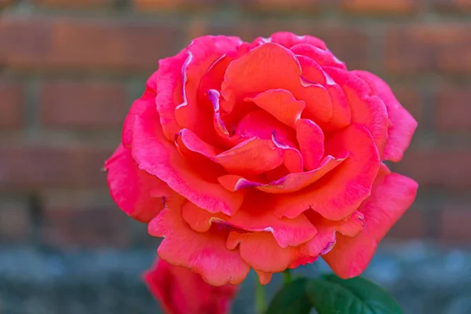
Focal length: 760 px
Could you tell me how long the rose petal at (x=253, y=220) is in the real world?

around 5.0 centimeters

Determine the physical width of the rose bloom at (x=263, y=159).

around 11.1 centimeters

